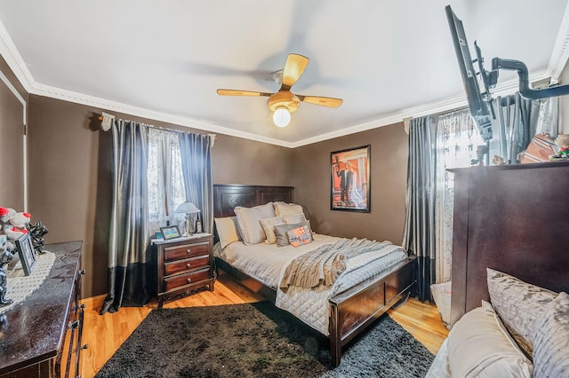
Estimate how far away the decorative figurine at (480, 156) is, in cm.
126.3
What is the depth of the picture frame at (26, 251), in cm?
123.1
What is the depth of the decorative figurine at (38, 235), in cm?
167.9
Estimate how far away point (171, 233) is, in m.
2.855
